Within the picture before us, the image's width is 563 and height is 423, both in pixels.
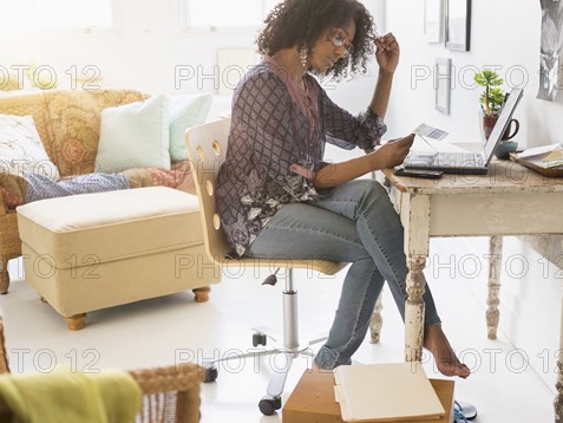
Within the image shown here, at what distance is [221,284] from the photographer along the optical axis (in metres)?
3.83

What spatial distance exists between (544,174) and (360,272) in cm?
59

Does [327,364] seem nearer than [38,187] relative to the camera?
Yes

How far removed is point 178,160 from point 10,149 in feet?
2.81

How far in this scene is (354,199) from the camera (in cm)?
234

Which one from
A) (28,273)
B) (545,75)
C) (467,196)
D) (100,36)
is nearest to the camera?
(467,196)

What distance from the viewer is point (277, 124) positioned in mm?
2354

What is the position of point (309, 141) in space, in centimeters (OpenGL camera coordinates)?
(9, 21, -249)

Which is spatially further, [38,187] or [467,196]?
[38,187]

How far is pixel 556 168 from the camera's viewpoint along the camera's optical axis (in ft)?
7.06

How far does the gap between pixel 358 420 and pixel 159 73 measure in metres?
5.20

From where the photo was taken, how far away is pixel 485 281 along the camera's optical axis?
11.3ft

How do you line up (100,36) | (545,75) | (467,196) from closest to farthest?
(467,196) < (545,75) < (100,36)

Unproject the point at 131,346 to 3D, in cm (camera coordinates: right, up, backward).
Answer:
(-57, -51, -310)

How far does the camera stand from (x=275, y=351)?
2.87 meters

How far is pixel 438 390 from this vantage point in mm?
1813

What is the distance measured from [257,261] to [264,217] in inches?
5.7

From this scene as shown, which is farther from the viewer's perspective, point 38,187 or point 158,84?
point 158,84

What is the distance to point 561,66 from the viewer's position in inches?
95.7

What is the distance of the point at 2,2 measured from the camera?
641cm

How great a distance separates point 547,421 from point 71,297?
1840mm

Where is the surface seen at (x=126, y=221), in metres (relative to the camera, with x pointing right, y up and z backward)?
(-0.62, -0.04, -3.29)

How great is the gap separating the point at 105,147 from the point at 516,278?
2.17 metres
